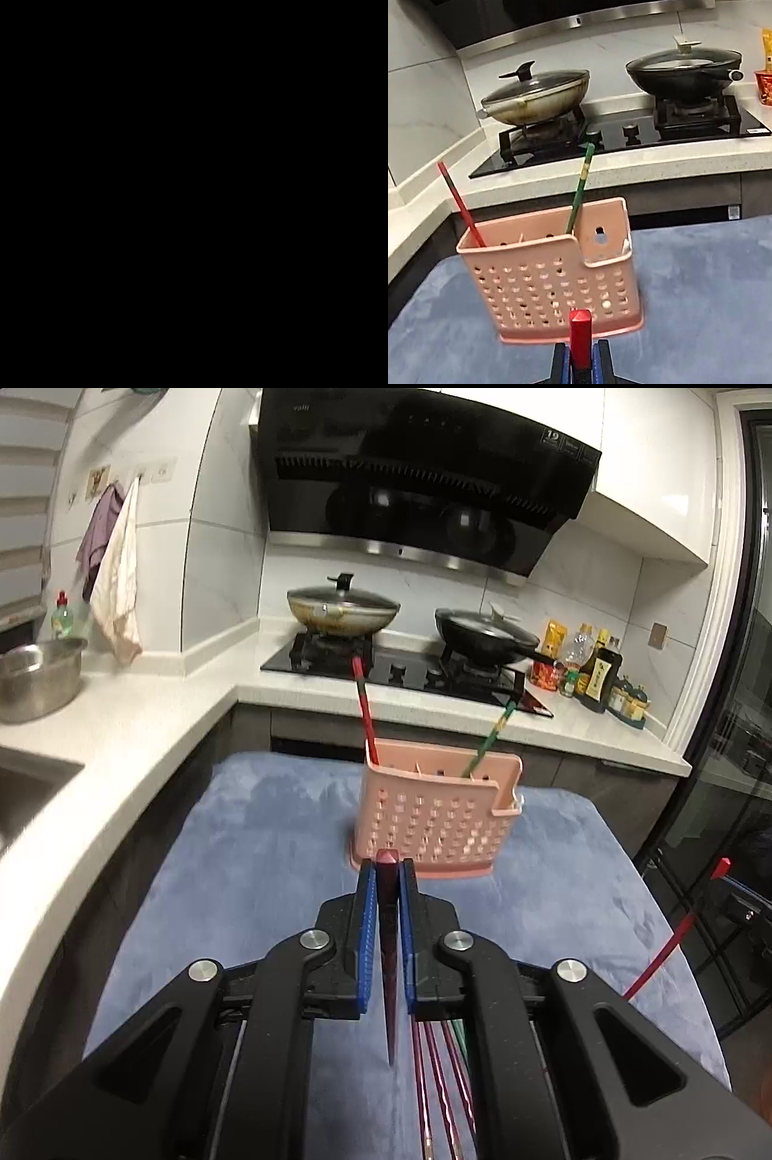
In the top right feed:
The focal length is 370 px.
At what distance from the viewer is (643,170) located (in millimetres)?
768

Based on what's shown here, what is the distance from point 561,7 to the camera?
1.110 metres

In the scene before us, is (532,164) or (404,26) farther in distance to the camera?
(404,26)

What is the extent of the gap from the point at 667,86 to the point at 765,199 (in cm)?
37.6

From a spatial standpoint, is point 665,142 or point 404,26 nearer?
point 665,142

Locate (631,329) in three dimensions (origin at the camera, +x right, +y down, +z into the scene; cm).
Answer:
(6.2, 16.1, 41.7)

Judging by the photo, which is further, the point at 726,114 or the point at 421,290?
the point at 726,114

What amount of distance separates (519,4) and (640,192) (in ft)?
2.488

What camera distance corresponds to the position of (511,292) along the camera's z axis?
406 millimetres

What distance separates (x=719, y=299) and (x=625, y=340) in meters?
0.130

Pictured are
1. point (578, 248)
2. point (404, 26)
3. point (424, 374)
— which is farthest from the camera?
point (404, 26)

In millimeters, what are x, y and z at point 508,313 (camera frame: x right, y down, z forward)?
(-86, 144, 424)

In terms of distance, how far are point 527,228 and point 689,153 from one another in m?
0.460

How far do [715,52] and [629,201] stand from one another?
51.2cm

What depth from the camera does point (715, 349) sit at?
1.183 feet

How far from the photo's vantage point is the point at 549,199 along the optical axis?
83.7 centimetres

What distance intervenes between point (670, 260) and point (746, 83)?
3.084 ft

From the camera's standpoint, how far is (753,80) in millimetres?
1183

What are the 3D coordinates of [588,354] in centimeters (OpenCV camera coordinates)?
(0.3, 5.1, 11.0)

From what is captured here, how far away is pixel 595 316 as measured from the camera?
412 mm

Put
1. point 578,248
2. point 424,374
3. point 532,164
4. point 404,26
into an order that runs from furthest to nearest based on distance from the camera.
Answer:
point 404,26
point 532,164
point 424,374
point 578,248

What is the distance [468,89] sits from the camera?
4.468 feet

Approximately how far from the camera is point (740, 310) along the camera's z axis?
403mm
